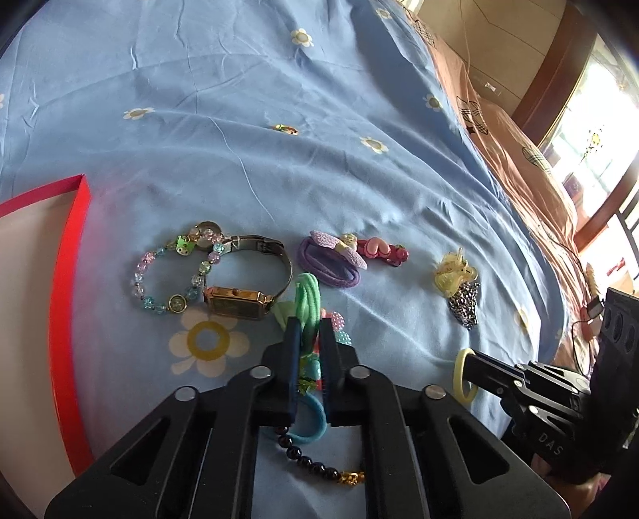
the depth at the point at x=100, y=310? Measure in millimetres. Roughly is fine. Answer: Approximately 113 mm
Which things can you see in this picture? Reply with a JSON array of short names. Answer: ["blue floral sheet", "wristwatch", "colourful beaded bracelet", "hair ties", "dark bead bracelet", "red-edged tray or box", "black gripper", "second black robot gripper", "window"]
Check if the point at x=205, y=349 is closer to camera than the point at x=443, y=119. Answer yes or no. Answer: Yes
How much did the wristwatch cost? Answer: Can't tell from the photo.
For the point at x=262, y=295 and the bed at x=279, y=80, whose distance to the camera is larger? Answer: The bed at x=279, y=80
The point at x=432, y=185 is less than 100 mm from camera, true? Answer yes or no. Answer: No
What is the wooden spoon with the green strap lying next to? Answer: There's no wooden spoon with a green strap in view; the strapped item is a wristwatch with a dark strap, lying by a beaded bracelet.
